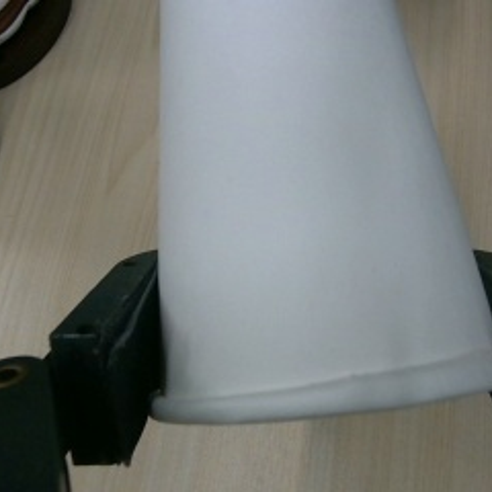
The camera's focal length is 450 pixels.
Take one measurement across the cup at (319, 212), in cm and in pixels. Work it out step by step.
Physical span: about 5.5 cm
Opposite edges: (158, 212), (460, 212)
Apparent span = 460 - 158 = 302 px
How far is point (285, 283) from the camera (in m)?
0.069
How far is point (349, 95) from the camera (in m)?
0.076
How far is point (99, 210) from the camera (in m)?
0.215
